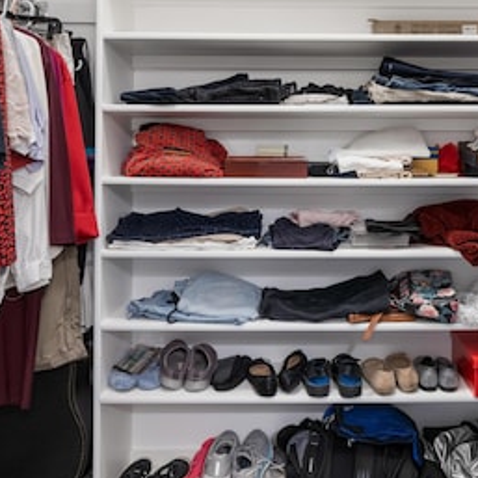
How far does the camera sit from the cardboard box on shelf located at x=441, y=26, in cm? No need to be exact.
The cardboard box on shelf located at x=441, y=26 sits about 229 cm away.
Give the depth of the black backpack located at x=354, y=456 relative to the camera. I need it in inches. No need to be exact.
That's 88 in.
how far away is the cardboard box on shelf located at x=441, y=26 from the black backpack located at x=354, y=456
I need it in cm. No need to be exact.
It comes to 144 cm.
